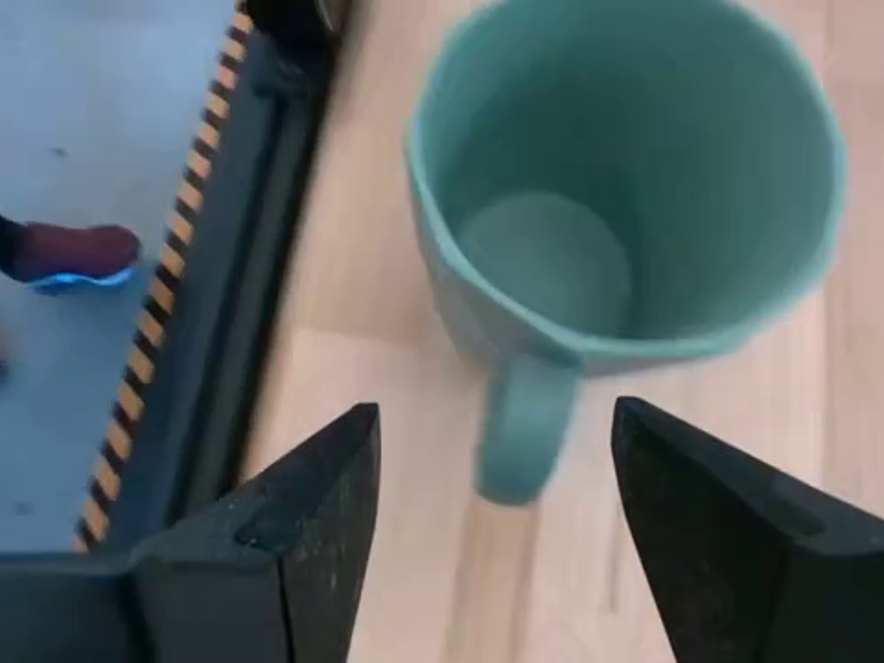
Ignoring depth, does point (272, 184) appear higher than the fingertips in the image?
Yes

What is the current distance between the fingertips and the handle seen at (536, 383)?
About 0.016 m

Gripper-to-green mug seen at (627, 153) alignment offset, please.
Right 0.045 m and up 0.043 m

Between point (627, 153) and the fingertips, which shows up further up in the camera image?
Point (627, 153)

